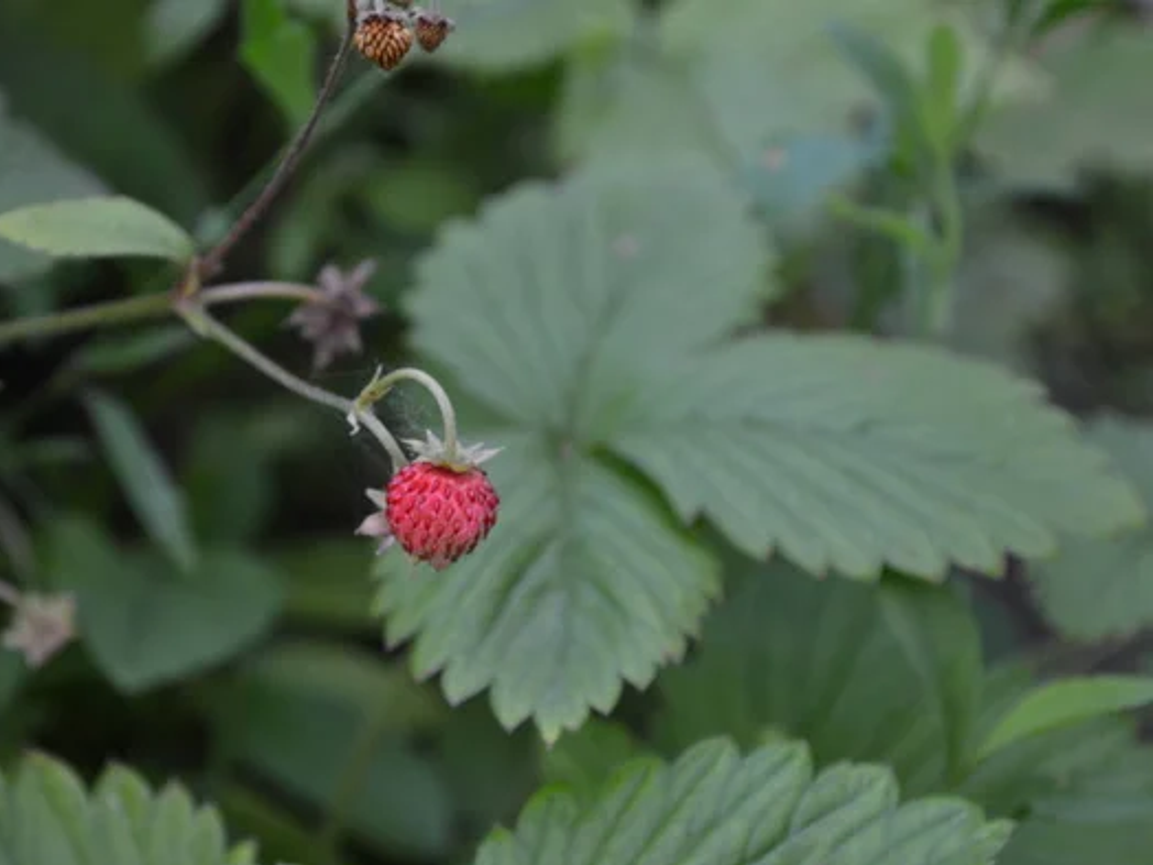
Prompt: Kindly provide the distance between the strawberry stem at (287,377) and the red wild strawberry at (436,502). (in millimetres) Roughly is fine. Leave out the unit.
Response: 23

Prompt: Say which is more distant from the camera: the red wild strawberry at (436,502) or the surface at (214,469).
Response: surface at (214,469)

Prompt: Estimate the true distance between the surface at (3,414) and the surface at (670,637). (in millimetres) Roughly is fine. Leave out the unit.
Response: 104

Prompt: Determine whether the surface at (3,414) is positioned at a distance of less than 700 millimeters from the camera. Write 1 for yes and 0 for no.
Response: 1

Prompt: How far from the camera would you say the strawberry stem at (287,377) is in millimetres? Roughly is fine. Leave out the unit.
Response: 195

